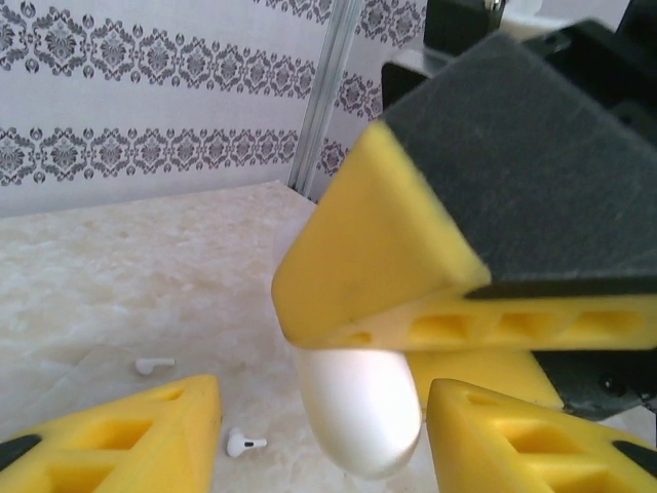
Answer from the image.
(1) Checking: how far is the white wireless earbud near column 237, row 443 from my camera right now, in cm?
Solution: 31.2 cm
